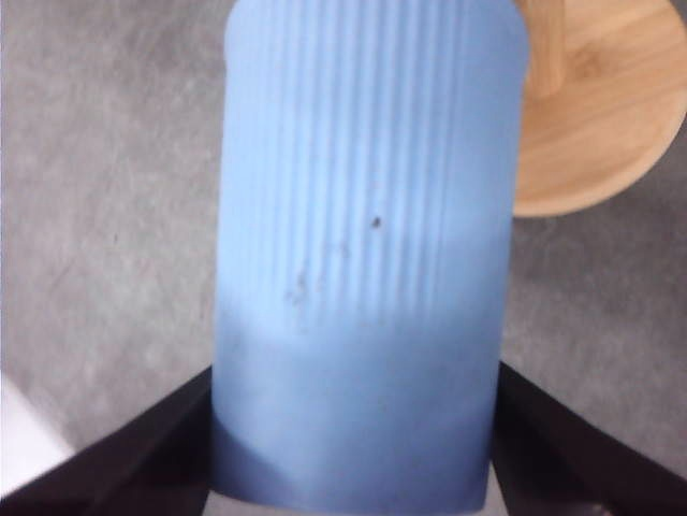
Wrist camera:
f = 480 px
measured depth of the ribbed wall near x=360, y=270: 8.0 cm
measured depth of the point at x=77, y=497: 6.7 cm
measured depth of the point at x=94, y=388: 37.6 cm
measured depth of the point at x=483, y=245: 8.5 cm
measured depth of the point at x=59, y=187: 43.2 cm
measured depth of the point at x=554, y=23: 21.9 cm
